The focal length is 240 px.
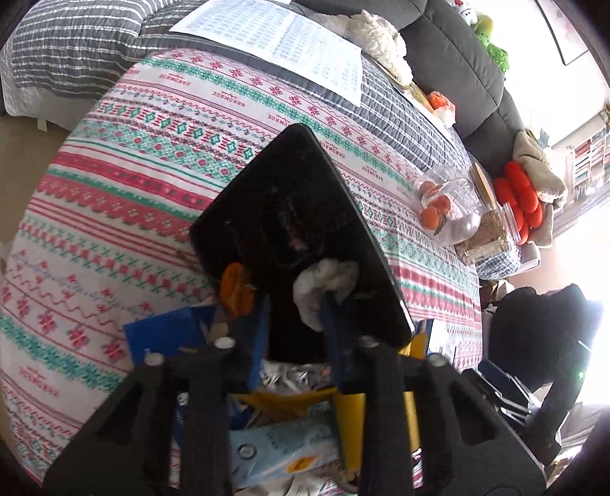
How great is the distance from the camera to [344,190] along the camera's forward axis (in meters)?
0.092

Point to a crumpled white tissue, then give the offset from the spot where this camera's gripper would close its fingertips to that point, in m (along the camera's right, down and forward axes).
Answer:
[324, 282], offset (0.014, -0.015, -0.025)

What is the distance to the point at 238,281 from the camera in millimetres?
137

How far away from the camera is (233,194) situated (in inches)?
4.77

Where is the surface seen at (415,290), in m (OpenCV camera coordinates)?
(0.154, 0.064, 0.269)

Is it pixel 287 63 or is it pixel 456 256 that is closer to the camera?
pixel 287 63

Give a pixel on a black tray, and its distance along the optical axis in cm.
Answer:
(289,228), 11.1 cm

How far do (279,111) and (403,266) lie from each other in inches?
9.50

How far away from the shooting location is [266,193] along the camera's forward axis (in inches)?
4.38

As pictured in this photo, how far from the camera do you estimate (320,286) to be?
106mm

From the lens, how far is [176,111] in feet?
0.598

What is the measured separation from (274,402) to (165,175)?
0.177m

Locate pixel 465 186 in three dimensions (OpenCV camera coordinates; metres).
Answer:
(0.255, -0.081, 0.278)

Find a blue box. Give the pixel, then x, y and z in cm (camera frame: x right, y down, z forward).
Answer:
(164, 336), at (-7.5, 5.5, 11.2)

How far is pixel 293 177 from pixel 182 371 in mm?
90

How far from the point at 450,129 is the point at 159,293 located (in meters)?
0.963

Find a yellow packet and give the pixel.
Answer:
(351, 419)

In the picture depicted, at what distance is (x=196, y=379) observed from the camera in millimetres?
61

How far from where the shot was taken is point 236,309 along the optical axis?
0.458 ft

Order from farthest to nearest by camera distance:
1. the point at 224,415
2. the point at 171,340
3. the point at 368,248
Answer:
1. the point at 171,340
2. the point at 368,248
3. the point at 224,415

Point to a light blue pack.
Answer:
(282,446)

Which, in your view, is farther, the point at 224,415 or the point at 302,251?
the point at 302,251
